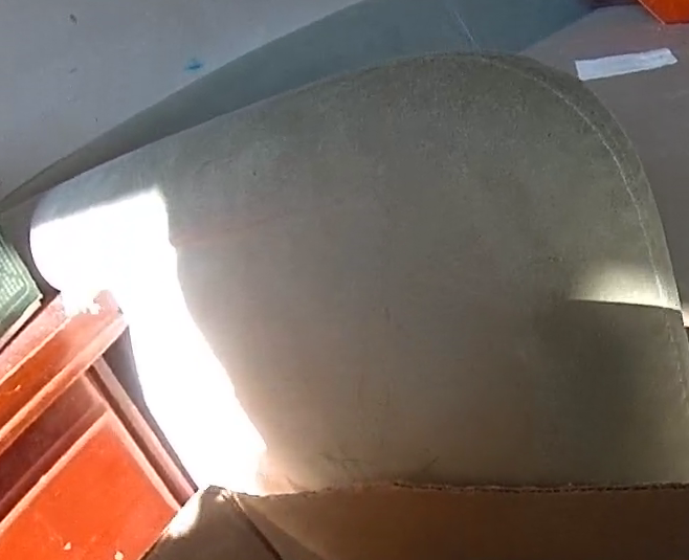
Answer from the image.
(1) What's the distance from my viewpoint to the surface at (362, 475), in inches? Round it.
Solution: 14
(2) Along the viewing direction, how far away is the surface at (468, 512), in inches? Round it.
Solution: 12
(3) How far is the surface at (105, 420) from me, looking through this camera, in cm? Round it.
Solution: 43
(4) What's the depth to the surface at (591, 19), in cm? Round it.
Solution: 131
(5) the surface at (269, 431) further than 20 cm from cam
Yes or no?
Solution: yes
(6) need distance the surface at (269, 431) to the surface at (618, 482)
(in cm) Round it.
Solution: 19
